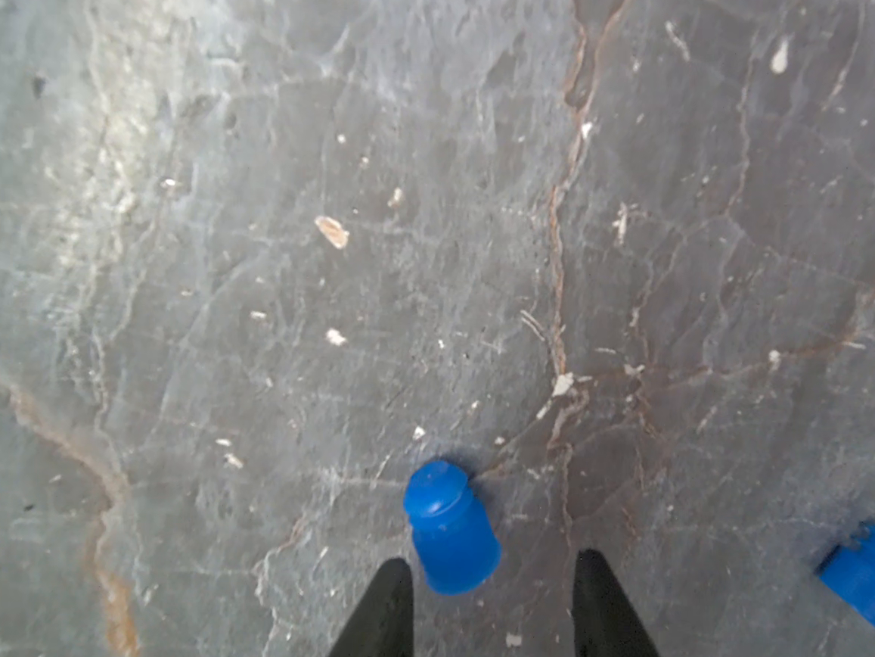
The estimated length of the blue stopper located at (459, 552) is 1.1 inches.
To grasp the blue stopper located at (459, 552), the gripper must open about 0.6 inches.
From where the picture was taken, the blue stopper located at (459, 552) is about 4.2 inches away.
